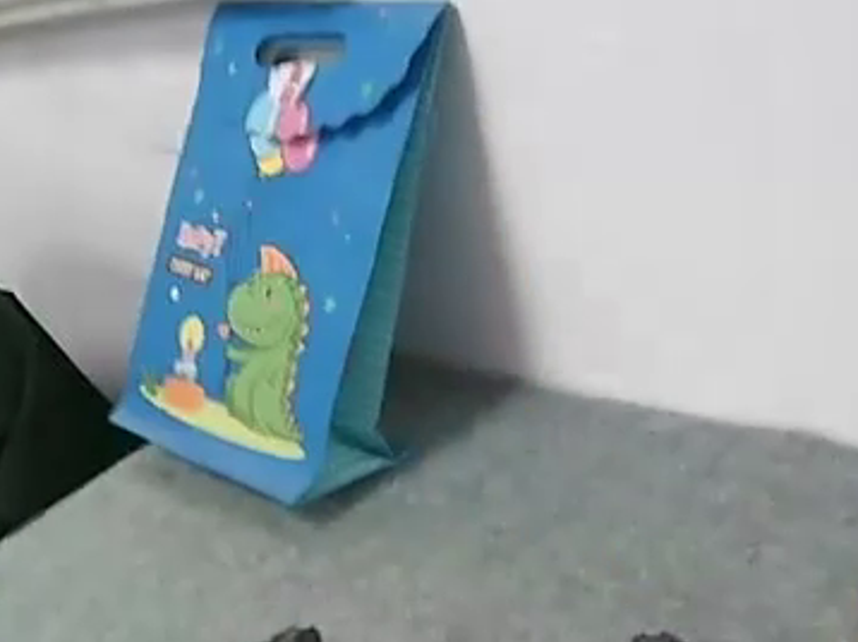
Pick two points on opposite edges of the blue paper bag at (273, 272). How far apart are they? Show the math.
Real span ≈ 27.1 cm
Edges: (249, 485), (305, 5)
Apparent span = √((305 − 249)² + (485 − 5)²) = 483 px
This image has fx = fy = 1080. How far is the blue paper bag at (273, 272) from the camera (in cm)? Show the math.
Distance = focal length × real span ÷ apparent span = 1080 × 27.1 ÷ 483 = 60.6 cm
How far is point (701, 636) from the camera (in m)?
0.43
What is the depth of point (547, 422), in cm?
59.7
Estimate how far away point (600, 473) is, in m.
0.55
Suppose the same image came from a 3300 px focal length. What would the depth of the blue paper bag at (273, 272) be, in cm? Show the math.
Distance = focal length × real span ÷ apparent span = 3300 × 27.1 ÷ 483 = 185.2 cm
